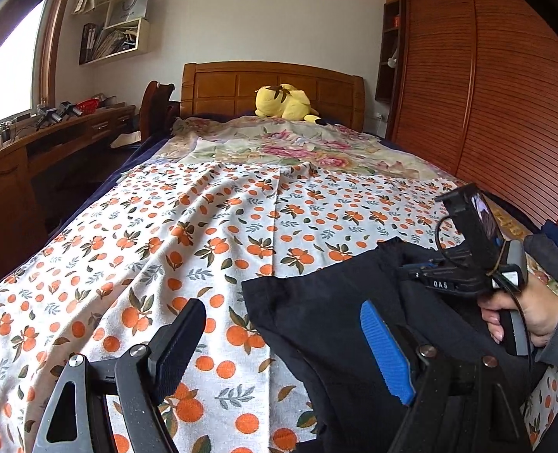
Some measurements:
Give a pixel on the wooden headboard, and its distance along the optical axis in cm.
<269, 82>, 157 cm
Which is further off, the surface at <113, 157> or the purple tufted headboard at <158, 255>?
Not visible.
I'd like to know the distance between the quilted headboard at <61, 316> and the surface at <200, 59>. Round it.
Not found.
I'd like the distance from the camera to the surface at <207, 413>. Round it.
15 cm.
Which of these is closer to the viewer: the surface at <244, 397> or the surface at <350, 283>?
The surface at <244, 397>.
